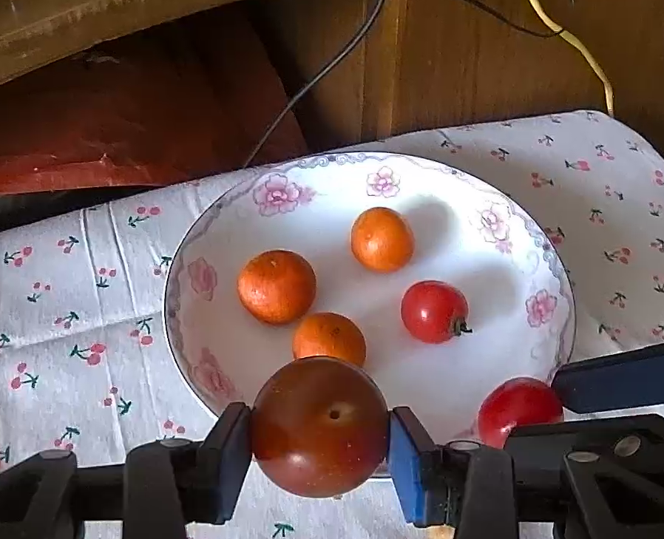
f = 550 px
1. the depth at the spot at (x=100, y=486)?
A. 6 centimeters
B. 9 centimeters
B. 9 centimeters
2. Tell me the distance from the viewpoint to the dark red-brown tomato seen at (x=319, y=425).
A. 4 centimeters
B. 14 centimeters
C. 7 centimeters
B. 14 centimeters
3. camera to the red tomato seen at (x=520, y=407) distance pls
A. 8 centimeters
B. 16 centimeters
B. 16 centimeters
4. is the camera less than 20 centimeters away from the spot at (x=364, y=128)
A. Yes
B. No
B. No
5. Can you tell me whether the spot at (x=622, y=392) or the flowered white plate seen at (x=478, y=213) is closer to the camera?
A. the flowered white plate seen at (x=478, y=213)
B. the spot at (x=622, y=392)
B. the spot at (x=622, y=392)
6. Which is at a greater distance from the camera, the spot at (x=236, y=354) or the spot at (x=512, y=446)?
A. the spot at (x=236, y=354)
B. the spot at (x=512, y=446)
A. the spot at (x=236, y=354)
